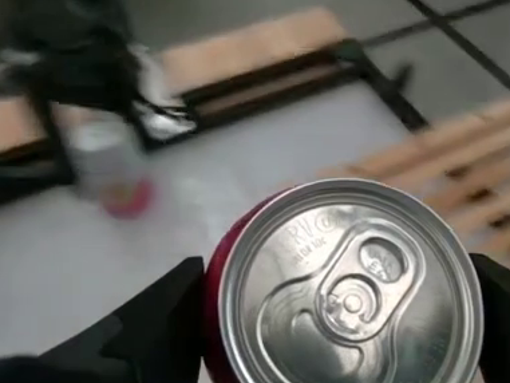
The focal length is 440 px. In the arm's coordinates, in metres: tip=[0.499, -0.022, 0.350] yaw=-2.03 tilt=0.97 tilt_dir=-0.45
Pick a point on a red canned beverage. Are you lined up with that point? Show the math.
Red canned beverage: pixel (343, 307)
Going straight down, the gripper lands at: (336, 288)
Gap right in the picture ≈ 0.000 m
Gap up in the picture ≈ -0.011 m
Picture right, in the arm's axes = (cos(yaw), sin(yaw)) = (cos(-2.03), sin(-2.03)) = (-0.443, -0.896)
Picture up, in the arm's axes = (-sin(yaw), cos(yaw)) = (0.896, -0.443)
Move = gap right * picture right + gap up * picture up = 0.000 * (-0.443, -0.896) + (-0.011) * (0.896, -0.443) = (-0.010, 0.005) m
Target = tip + move = (0.499, -0.022) + (-0.010, 0.005) = (0.489, -0.017) m
Length of the move = sqrt((-0.010)^2 + 0.005^2) = 0.011 m
Lined up (within 0.02 m)? 0.011 < 0.02, so yes
